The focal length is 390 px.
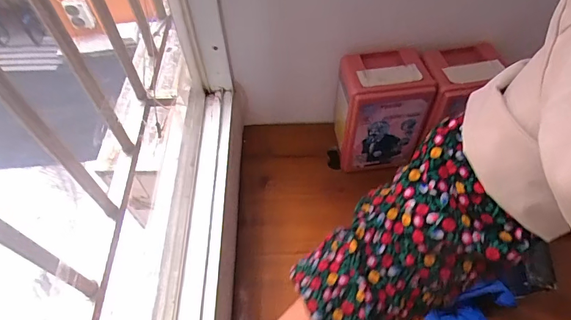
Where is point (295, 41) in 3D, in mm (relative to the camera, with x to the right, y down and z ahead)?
(18, -212, 685)

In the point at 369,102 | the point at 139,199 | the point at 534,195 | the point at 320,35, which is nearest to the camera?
the point at 534,195

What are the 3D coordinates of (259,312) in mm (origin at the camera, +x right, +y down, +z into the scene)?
(-42, 248, 637)

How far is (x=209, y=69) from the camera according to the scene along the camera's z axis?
693mm

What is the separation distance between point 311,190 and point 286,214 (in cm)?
7.0

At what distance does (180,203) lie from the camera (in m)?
0.60

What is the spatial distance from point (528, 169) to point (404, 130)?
0.45 m

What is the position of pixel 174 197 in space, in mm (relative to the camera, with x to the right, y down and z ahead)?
(-170, 58, 603)

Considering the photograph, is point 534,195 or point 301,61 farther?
point 301,61

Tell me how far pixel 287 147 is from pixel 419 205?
0.51 meters

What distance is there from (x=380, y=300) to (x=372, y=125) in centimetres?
37.3

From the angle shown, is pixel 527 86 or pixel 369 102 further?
pixel 369 102

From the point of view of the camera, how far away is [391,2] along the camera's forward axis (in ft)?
2.03

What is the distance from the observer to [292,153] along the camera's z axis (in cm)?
79.6

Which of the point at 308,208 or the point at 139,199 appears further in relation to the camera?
the point at 139,199

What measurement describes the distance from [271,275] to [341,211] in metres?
0.18

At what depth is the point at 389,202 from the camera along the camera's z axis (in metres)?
0.34

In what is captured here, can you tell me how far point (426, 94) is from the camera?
0.61 metres

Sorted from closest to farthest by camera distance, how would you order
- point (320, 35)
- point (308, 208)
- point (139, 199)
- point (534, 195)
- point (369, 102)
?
point (534, 195)
point (369, 102)
point (320, 35)
point (308, 208)
point (139, 199)

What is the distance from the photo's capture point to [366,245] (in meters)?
0.34

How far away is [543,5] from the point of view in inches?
26.73

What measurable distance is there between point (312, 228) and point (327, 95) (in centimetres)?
35.2

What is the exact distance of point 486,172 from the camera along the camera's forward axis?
0.857ft
